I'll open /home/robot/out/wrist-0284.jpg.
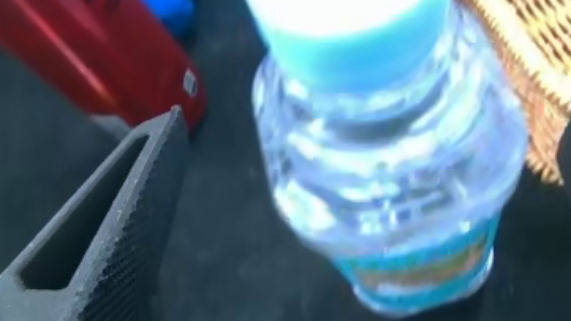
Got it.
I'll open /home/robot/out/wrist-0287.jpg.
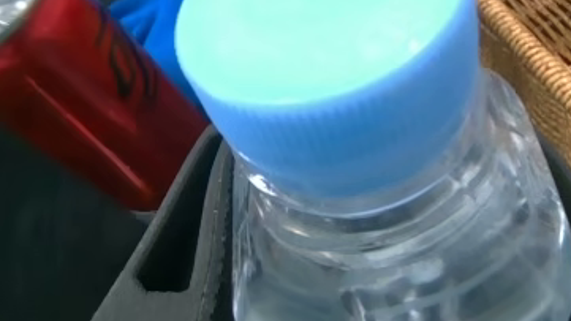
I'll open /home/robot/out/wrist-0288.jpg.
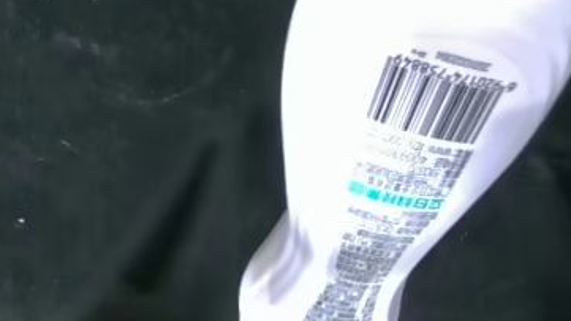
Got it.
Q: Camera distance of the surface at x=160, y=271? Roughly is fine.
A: approximately 4 in
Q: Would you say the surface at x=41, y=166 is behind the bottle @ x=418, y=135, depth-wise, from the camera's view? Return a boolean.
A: true
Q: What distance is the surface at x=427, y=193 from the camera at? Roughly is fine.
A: approximately 3 in
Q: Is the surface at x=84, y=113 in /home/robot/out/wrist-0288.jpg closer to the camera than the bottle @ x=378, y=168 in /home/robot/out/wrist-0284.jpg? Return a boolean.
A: false
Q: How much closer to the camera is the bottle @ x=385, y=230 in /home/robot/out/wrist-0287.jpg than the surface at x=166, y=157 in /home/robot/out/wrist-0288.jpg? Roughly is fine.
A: 2 in
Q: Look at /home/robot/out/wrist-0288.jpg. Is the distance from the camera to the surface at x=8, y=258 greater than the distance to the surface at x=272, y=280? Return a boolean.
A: true
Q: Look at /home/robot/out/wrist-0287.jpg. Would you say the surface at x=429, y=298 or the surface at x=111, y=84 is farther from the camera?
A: the surface at x=111, y=84
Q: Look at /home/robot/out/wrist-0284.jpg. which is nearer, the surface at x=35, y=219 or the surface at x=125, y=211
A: the surface at x=125, y=211
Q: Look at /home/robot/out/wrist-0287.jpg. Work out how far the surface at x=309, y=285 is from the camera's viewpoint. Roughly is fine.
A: approximately 3 in
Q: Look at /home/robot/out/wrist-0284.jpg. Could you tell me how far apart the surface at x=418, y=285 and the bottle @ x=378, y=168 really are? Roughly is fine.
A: approximately 3 in
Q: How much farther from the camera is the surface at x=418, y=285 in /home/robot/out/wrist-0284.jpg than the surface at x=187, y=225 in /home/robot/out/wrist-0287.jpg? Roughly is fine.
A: 2 in
